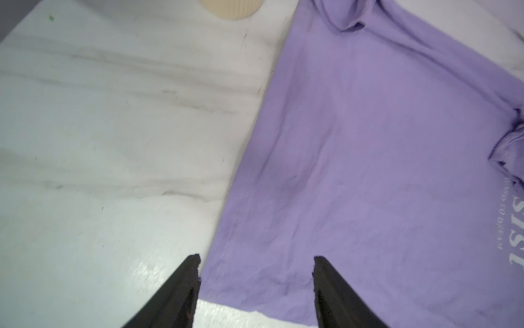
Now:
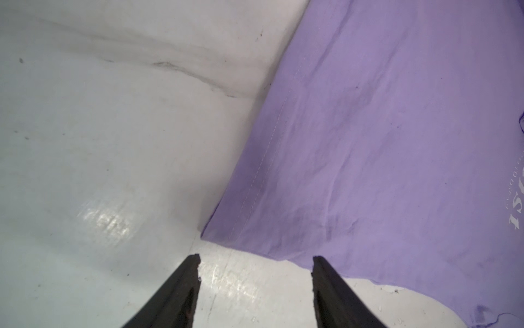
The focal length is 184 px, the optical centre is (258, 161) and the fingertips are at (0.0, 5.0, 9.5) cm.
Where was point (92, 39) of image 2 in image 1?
[132, 189]
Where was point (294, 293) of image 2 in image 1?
out of view
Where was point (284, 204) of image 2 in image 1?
[248, 268]
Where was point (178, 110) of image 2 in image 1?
[176, 216]
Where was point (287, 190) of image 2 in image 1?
[249, 259]
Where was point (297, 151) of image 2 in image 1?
[254, 229]
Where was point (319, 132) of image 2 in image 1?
[269, 213]
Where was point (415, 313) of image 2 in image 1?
out of view
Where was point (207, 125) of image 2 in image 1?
[193, 222]
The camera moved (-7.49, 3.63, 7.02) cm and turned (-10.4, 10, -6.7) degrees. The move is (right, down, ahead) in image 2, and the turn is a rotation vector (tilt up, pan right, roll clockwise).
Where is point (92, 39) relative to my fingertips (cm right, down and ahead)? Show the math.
Match in image 1: (132, 189)
Lens distortion: small, but non-square pixels can throw off triangulation
Estimated depth ≈ 9.5 cm
Right of the camera ≈ -8.6 cm
Down from the camera ≈ -5.9 cm
Offset = (right, down, depth) − fingertips = (-8.6, -5.9, 9.5) − (0.0, 5.0, 9.5) = (-8.6, -10.9, 0.0) cm
Between the fingers? no
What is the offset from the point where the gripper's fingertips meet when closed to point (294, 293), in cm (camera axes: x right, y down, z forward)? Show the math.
Match in image 1: out of view, so can't triangulate
Estimated depth ≈ 14.6 cm
Right of the camera ≈ 2.9 cm
Down from the camera ≈ 9.8 cm
Offset = (right, down, depth) − fingertips = (2.9, 9.8, 14.6) − (0.0, 5.0, 9.5) = (2.9, 4.8, 5.1) cm
Between the fingers? no
